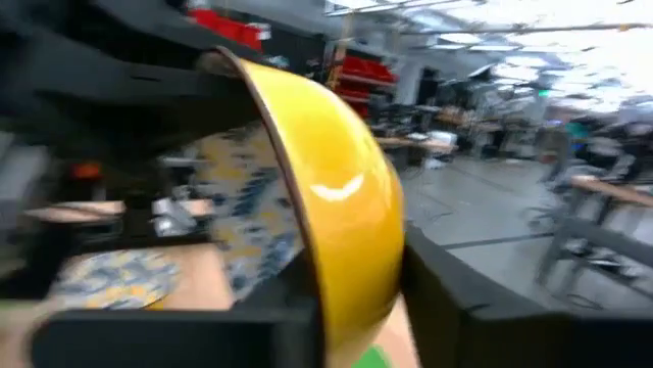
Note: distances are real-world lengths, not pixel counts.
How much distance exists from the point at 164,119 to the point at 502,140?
5858 mm

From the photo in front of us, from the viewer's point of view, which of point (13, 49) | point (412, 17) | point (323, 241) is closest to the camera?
point (323, 241)

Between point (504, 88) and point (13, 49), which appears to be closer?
point (13, 49)

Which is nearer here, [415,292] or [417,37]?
[415,292]

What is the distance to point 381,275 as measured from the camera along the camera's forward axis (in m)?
0.085

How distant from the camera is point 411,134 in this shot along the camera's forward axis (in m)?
2.963

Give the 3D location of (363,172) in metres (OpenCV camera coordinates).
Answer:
(0.009, -0.004, 0.086)

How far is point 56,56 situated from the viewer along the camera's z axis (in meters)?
0.114

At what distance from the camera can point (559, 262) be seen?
2675 millimetres

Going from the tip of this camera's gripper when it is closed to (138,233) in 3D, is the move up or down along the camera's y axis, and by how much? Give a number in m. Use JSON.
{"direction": "down", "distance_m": 0.058}

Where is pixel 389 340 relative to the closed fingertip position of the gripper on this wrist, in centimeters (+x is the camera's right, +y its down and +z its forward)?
(7.0, 18.5, 32.3)

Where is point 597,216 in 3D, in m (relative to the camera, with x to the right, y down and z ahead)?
(2.095, 0.235, 2.538)

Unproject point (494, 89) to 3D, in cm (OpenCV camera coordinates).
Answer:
(257.6, -149.0, 507.5)

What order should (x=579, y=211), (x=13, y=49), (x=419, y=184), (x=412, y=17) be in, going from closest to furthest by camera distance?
(x=13, y=49) → (x=579, y=211) → (x=419, y=184) → (x=412, y=17)

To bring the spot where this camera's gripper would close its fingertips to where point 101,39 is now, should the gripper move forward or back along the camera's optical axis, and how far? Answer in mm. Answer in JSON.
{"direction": "forward", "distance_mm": 25}

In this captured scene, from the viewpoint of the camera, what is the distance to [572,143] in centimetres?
351.2

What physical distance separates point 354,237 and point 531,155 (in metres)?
6.038

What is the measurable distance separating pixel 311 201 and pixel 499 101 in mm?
5841

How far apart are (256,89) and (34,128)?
8.9 cm

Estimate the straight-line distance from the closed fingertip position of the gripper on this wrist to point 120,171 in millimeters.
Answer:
103

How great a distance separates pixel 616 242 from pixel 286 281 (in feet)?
9.210

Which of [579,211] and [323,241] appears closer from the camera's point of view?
[323,241]

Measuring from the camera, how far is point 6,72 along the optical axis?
0.367 ft

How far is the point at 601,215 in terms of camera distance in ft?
8.276

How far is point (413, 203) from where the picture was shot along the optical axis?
3520 millimetres

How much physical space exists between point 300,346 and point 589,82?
19.695 feet

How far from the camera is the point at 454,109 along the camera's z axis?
17.088 ft
